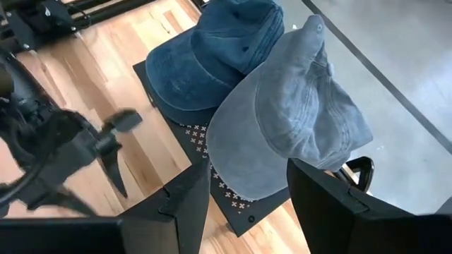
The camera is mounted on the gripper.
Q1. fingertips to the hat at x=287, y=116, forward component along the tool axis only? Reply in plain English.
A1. 5.8 inches.

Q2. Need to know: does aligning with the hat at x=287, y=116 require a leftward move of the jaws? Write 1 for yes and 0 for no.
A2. 0

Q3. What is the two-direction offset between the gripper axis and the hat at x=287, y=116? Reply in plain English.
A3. Move the gripper 2.1 inches to the right and 0.8 inches down.

